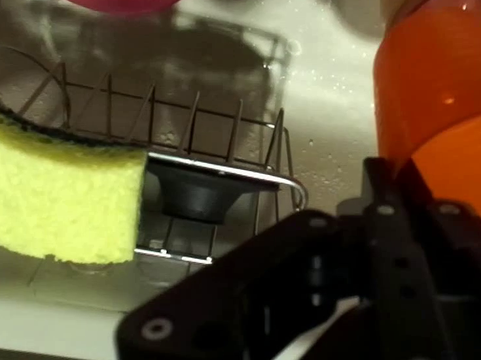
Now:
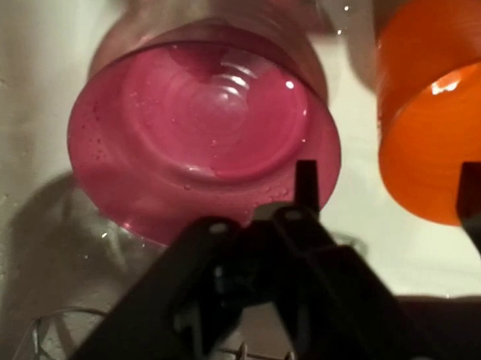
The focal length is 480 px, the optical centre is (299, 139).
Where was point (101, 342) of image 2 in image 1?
on the gripper
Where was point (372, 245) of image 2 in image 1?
[295, 43]
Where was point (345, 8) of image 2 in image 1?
out of view
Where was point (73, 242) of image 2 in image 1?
[8, 34]
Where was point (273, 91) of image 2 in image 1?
out of view
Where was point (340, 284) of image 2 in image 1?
on the gripper
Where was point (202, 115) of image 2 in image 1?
out of view
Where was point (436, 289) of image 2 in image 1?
[363, 94]
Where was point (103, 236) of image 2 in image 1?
[37, 33]
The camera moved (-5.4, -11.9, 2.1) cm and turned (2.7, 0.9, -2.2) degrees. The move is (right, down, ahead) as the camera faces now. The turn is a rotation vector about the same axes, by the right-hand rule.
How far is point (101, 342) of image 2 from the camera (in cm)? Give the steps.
Match in image 1: it moves with the camera, so can't triangulate
Depth ≈ 8.2 cm
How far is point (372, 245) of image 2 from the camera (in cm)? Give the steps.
Match in image 1: (295, 43)
Lens distortion: small
Corrected for the turn = (295, 43) rotated by (-2.7, -0.9, 2.2) degrees = (291, 66)
Disparity in y = 66 − 245 = -179 px
Pixels from centre = 66 − 139 = -73 px
Depth = (focal length × move down − pixels from centre × move ahead) ÷ disparity = (480 × (-11.9) − (-73) × 2.1) ÷ (-179) = (-5712 − (-153.3)) ÷ (-179) = -5558.7 ÷ (-179) = 31.1 cm
